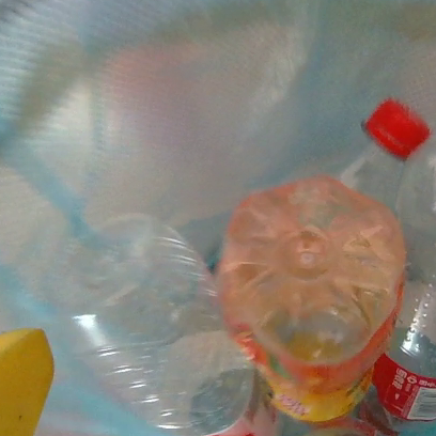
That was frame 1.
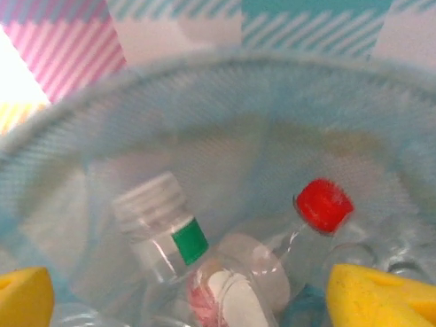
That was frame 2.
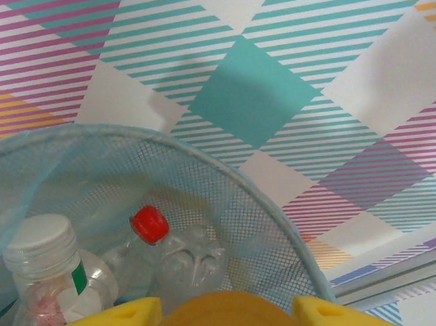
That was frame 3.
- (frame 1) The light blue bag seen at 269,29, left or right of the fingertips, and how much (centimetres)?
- Close to 0.5 cm to the right.
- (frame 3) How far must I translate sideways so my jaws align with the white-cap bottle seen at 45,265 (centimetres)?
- Best guess: 10.8 cm to the left.
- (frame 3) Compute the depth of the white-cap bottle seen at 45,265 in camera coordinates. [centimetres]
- Its depth is about 19.3 cm.
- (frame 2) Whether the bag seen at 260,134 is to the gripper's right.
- Yes
